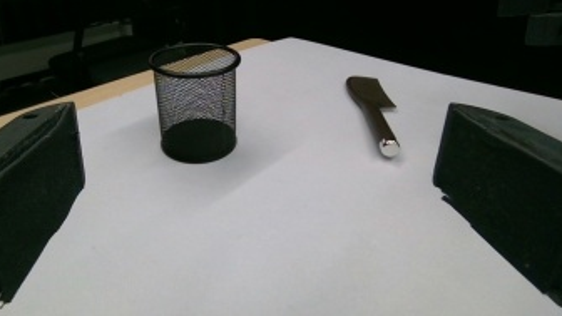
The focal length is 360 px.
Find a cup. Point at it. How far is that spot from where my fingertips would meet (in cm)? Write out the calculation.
Where the fingertips would meet: pixel (268, 121), depth ≈ 11.2 cm
Cup: pixel (203, 131), depth ≈ 35.4 cm
Ahead = object depth − fingertip depth = 35.4 − 11.2 = 24.2 cm
Right of the fingertips ≈ -4.2 cm
Down from the fingertips ≈ 1.3 cm
Distance = √(ahead² + right² + down²) = √(24.2² + (-4.2)² + 1.3²) = 24.6 cm
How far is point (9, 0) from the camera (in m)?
1.79
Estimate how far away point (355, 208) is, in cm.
31.2
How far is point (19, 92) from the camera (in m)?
2.00
